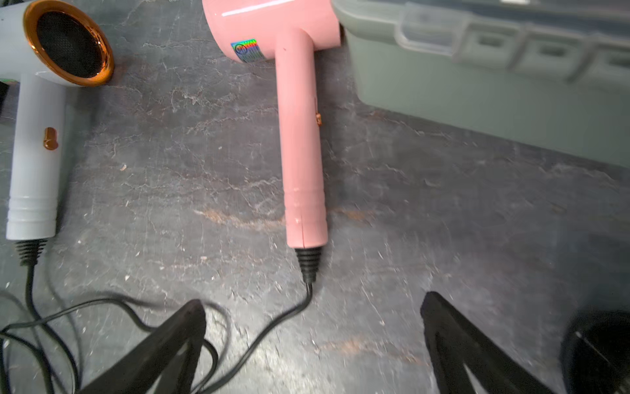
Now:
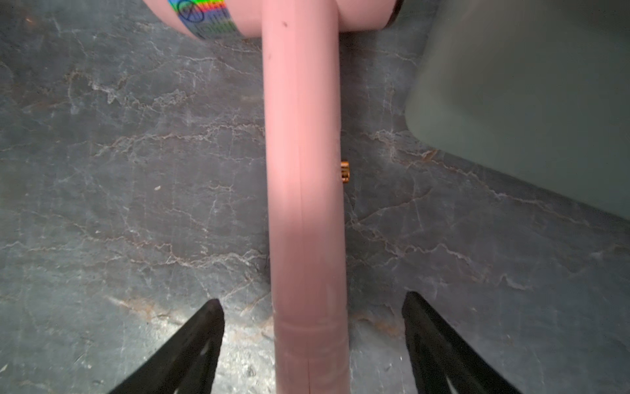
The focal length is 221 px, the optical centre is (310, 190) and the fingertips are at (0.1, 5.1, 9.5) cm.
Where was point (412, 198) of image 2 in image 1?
[366, 139]
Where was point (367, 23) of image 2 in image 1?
[328, 45]
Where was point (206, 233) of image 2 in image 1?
[247, 170]
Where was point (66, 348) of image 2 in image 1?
[171, 240]
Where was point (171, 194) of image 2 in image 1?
[228, 150]
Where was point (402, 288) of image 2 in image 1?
[361, 191]
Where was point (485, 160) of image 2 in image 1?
[405, 109]
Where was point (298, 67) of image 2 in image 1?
[291, 68]
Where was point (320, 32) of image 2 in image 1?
[303, 51]
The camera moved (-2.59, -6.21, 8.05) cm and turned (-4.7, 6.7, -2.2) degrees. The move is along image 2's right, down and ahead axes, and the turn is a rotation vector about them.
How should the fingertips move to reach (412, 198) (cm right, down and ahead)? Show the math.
Same point in image 1: (366, 139)
Lens distortion: small
Corrected for the turn = (366, 139) rotated by (4.7, -6.7, 2.2) degrees = (342, 123)
Disparity in y = 123 − 198 = -75 px
Pixels from centre = 123 − 190 = -67 px
Depth = (focal length × move down − pixels from centre × move ahead) ÷ disparity = (221 × (-6.21) − (-67) × 8.05) ÷ (-75) = (-1372.41 − (-539.35)) ÷ (-75) = -833.06 ÷ (-75) = 11.1 cm
Right of the camera = (x − centre x) × depth ÷ focal length = (412 − 310) × 11.1 ÷ 221 = 5.1 cm
Down from the camera = (y − centre y) × depth ÷ focal length = (198 − 190) × 11.1 ÷ 221 = 0.4 cm
Offset = (right, down, depth) − fingertips = (5.1, 0.4, 11.1) − (0.1, 5.1, 9.5) = (5.0, -4.7, 1.6) cm
Between the fingers? no
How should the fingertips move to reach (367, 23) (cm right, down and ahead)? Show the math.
Same point in image 1: (328, 45)
Lens distortion: small
Corrected for the turn = (328, 45) rotated by (4.7, -6.7, 2.2) degrees = (309, 19)
Disparity in x = 309 − 367 = -58 px
Pixels from centre = 309 − 310 = -1 px
Depth = (focal length × move right − pixels from centre × move ahead) ÷ disparity = (221 × (-2.59) − (-1) × 8.05) ÷ (-58) = (-572.39 − (-8.05)) ÷ (-58) = -564.34 ÷ (-58) = 9.7 cm
Right of the camera ≈ 2.5 cm
Down from the camera ≈ -6.9 cm
Offset = (right, down, depth) − fingertips = (2.5, -6.9, 9.7) − (0.1, 5.1, 9.5) = (2.4, -12.0, 0.2) cm
Between the fingers? no
